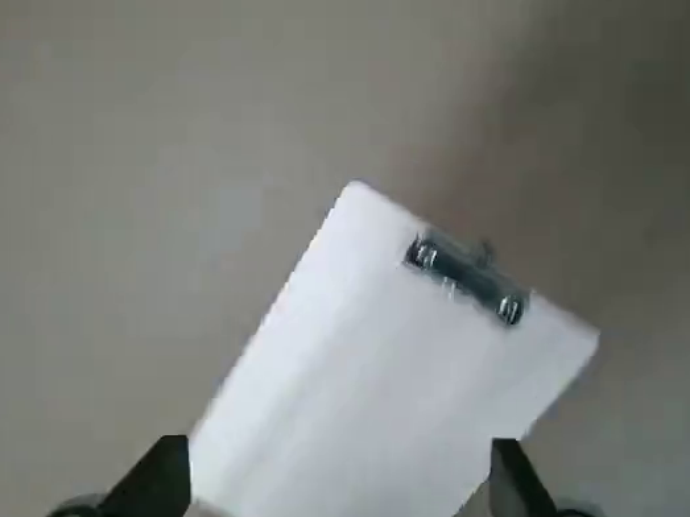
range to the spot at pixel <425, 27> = 33.7 centimetres
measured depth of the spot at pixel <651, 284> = 36.0 centimetres
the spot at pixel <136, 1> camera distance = 35.1 centimetres
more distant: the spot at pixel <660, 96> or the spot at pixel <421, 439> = the spot at pixel <421, 439>
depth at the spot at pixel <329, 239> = 37.5 centimetres
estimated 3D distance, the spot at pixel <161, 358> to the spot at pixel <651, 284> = 37.6 centimetres
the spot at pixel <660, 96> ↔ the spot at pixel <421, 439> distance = 30.3 centimetres
